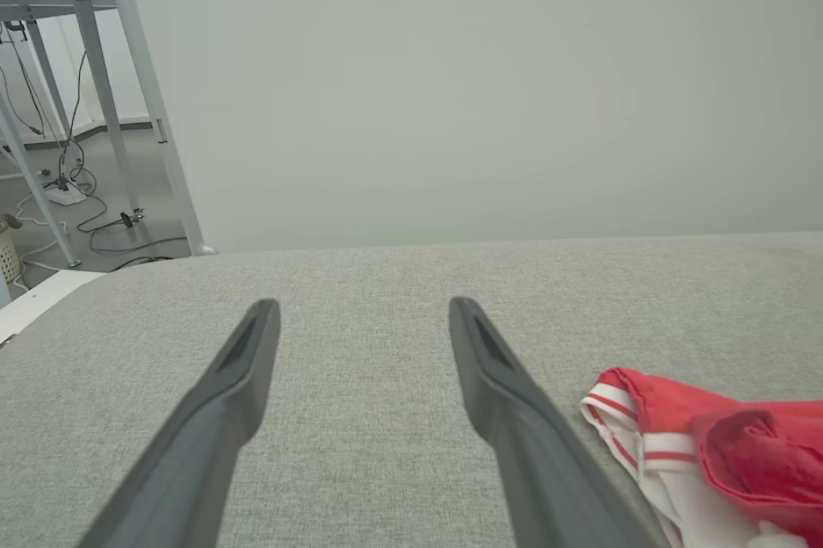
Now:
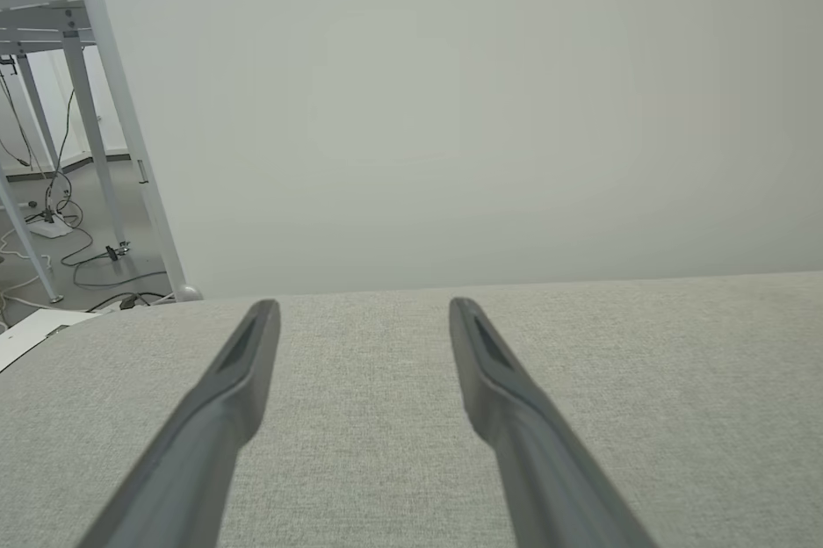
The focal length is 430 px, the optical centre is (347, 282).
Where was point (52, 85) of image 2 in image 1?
[60, 51]
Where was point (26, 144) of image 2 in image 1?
[38, 112]
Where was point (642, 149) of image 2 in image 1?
[659, 109]
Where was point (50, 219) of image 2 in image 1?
[64, 186]
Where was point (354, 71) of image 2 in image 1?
[372, 28]
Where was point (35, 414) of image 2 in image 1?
[73, 349]
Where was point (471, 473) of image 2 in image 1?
hidden
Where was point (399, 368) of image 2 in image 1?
[415, 309]
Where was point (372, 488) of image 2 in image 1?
[392, 408]
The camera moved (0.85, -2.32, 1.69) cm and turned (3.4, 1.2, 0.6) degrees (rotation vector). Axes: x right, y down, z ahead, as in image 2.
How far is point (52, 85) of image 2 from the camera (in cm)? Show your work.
In image 1: (60, 51)
Lens distortion: too large to triangulate
Estimated depth ≈ 249.0 cm
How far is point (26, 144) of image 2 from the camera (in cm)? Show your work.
In image 1: (38, 112)
Lens distortion: small
Corrected for the turn = (38, 112) rotated by (-3.4, -1.2, -0.6) degrees = (29, 142)
Parallax in x = 29 - 26 = 3 px, too small to triangulate
Estimated depth ≈ 236.6 cm
